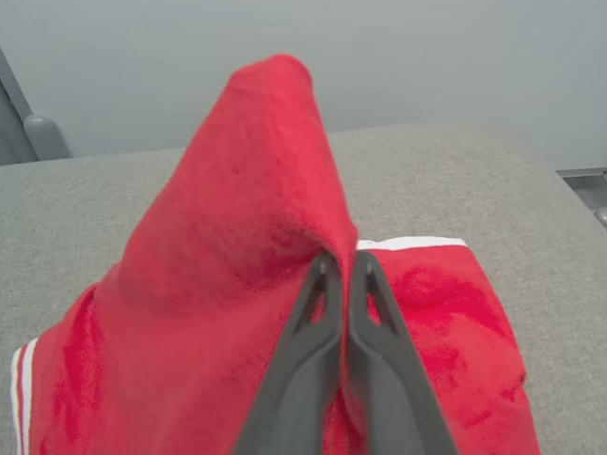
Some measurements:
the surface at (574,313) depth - 28 centimeters
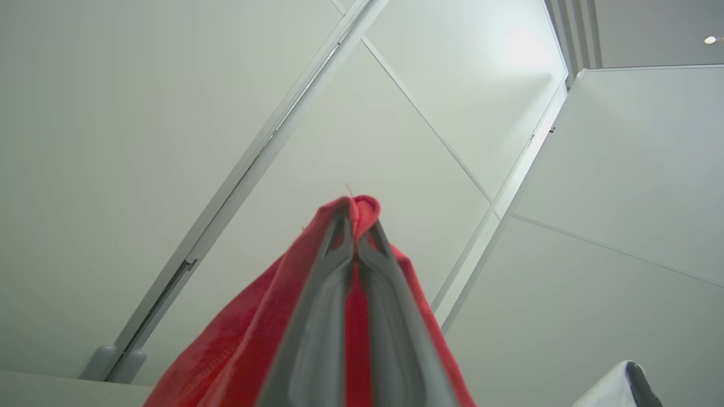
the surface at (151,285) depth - 65 centimeters
